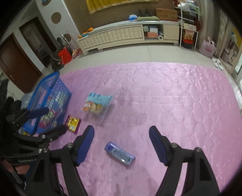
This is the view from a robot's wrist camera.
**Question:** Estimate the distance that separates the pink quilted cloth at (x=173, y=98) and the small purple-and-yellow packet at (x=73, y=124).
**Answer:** 35.1 centimetres

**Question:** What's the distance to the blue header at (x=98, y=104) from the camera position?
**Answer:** 27.4 centimetres

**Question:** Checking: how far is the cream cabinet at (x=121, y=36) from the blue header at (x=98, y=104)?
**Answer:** 137.1 centimetres

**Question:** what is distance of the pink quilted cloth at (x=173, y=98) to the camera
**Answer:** 26.0 centimetres

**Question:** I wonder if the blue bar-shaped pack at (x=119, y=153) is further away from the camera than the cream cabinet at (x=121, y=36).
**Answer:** no

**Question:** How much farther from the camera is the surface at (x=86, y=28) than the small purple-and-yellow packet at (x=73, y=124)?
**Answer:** 99.9 centimetres

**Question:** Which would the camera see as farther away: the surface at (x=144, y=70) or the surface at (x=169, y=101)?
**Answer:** the surface at (x=144, y=70)

